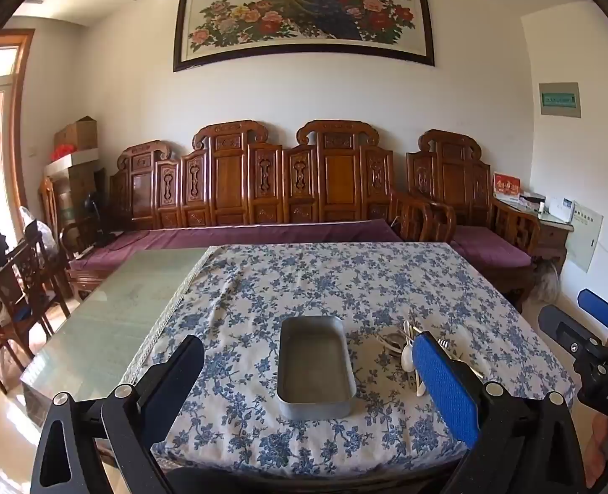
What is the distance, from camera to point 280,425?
0.333 meters

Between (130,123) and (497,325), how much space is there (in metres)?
2.387

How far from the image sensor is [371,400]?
1.216 feet

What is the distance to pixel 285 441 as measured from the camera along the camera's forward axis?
30.5cm

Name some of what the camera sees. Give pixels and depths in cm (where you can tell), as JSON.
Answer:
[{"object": "glass-topped table", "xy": [116, 314]}, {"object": "blue-flowered tablecloth", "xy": [309, 284], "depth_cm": 72.7}, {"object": "empty grey metal tin", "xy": [316, 366], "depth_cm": 45.0}]

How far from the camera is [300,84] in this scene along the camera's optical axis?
1.439 m

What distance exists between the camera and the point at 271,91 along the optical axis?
146.1cm

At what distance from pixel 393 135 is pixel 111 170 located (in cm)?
216.9

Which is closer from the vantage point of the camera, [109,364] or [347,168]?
[109,364]

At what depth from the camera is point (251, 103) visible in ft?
4.890

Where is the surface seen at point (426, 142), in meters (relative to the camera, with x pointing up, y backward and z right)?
(0.715, -1.501, 0.816)

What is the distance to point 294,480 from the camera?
0.868 feet

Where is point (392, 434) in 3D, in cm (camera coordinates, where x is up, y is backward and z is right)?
(-28.5, -30.2, 13.6)

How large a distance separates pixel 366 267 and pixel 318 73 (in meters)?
1.345

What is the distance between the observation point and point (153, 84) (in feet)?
4.571

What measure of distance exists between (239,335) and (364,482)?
39.7cm

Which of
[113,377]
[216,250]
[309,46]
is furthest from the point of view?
[309,46]
